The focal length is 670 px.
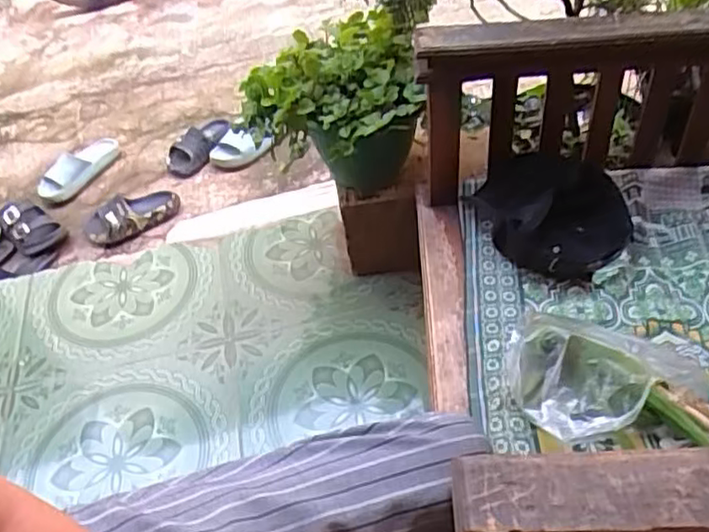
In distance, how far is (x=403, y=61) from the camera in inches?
42.70

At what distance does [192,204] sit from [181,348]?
0.556m

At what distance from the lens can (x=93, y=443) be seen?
113.2 centimetres

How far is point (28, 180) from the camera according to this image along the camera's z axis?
1.917 meters

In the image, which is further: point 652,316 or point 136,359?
point 136,359

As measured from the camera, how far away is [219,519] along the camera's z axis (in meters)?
0.437

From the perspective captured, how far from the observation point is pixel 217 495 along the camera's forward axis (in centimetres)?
45.9

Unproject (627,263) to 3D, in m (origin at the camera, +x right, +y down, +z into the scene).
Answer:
(0.361, -0.004, 0.882)

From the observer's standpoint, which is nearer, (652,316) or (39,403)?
(652,316)

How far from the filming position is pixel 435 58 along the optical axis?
0.847m

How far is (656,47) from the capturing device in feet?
2.787

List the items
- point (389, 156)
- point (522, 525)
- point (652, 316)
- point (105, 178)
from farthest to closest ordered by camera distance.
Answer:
1. point (105, 178)
2. point (389, 156)
3. point (652, 316)
4. point (522, 525)

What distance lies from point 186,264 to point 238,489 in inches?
38.71

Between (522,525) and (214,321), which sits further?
(214,321)

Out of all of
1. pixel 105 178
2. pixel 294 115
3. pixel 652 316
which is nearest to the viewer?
pixel 652 316

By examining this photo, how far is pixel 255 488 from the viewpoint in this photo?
1.532ft

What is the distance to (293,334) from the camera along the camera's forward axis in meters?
1.250

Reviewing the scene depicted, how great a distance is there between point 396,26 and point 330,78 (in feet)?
0.459

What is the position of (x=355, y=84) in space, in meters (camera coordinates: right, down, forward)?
(0.002, -0.300, 1.104)

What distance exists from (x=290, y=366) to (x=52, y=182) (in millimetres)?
1017

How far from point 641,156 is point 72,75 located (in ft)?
6.519

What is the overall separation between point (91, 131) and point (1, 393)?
114.0 centimetres

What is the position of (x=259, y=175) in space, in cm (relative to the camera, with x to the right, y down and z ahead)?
(-24.7, -23.6, 173.9)
